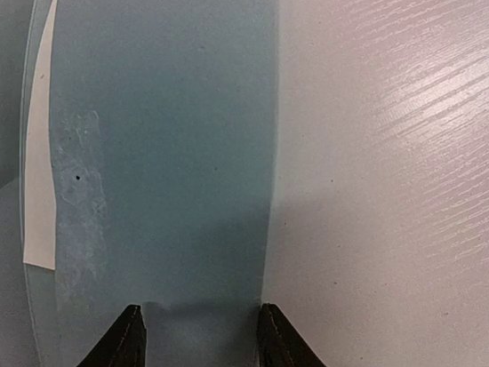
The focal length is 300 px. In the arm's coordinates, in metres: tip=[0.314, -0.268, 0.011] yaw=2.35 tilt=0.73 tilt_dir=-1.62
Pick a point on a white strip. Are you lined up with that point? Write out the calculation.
White strip: at (40, 213)
Where the gripper would land if it went straight down: (215, 312)
Offset right in the image ≈ -0.101 m
Offset up in the image ≈ 0.030 m
Image right, in the arm's axes = (cos(yaw), sin(yaw)) = (cos(2.35), sin(2.35)) = (-0.703, 0.711)
Image up, in the arm's axes = (-sin(yaw), cos(yaw)) = (-0.711, -0.703)
Move = offset right × image right + offset up × image up = -0.101 × (-0.703, 0.711) + 0.030 × (-0.711, -0.703) = (0.050, -0.093) m
New position = tip + move = (0.314, -0.268) + (0.050, -0.093) = (0.364, -0.361) m
Length of the move = √(0.050² + (-0.093)²) = 0.106 m
Lined up (within 0.02 m)? 0.106 ≥ 0.02, so no
